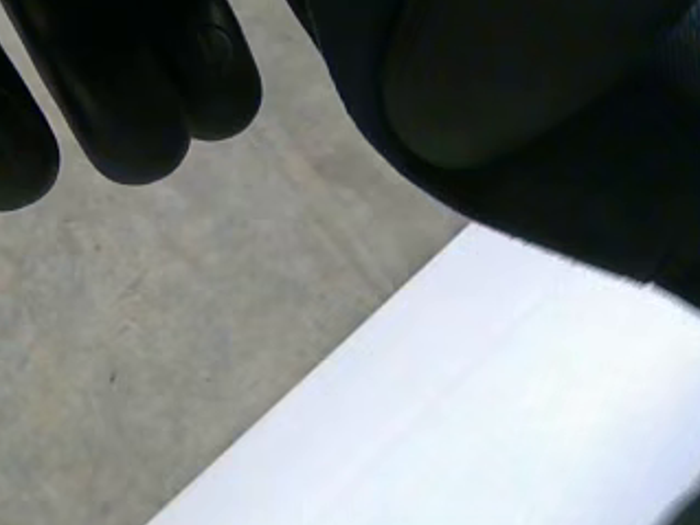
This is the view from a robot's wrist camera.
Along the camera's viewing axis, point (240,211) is 25.8 in out.
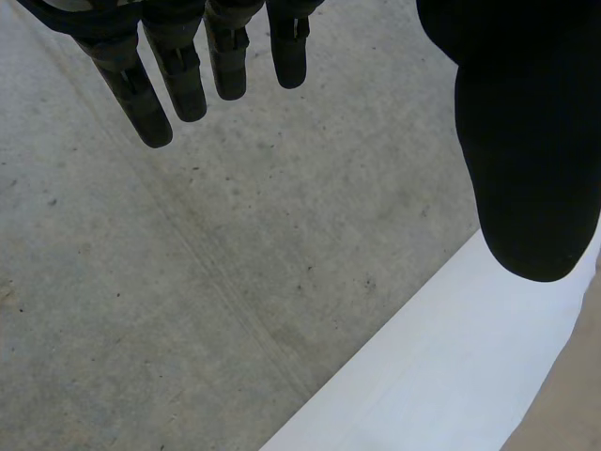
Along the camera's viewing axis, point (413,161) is 31.3 in out.
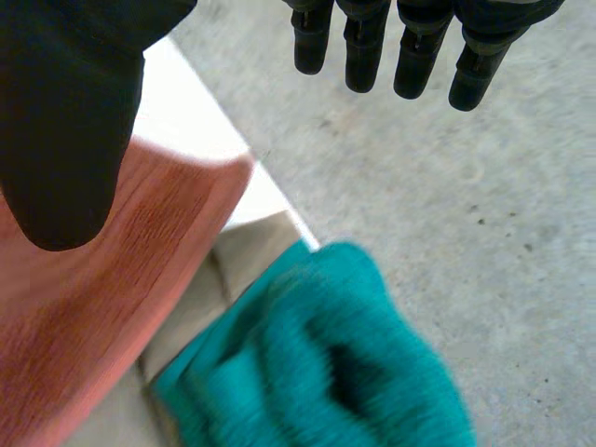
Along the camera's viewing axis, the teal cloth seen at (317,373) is 4.2 in out.
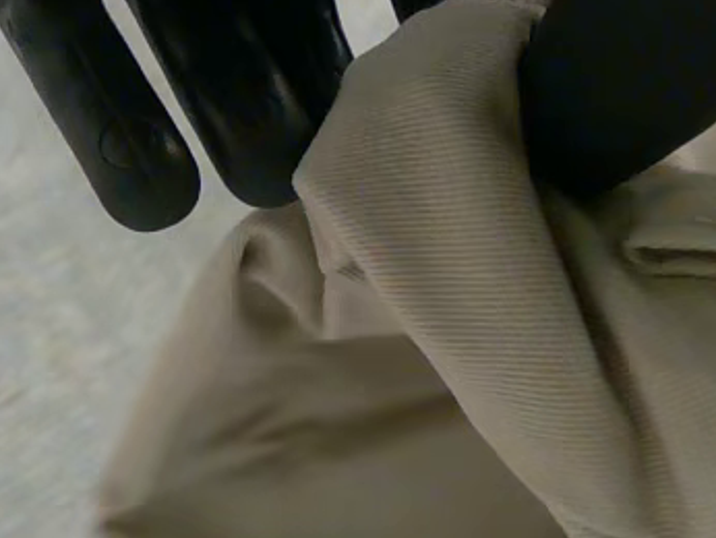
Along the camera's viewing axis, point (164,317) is 25.8 in out.
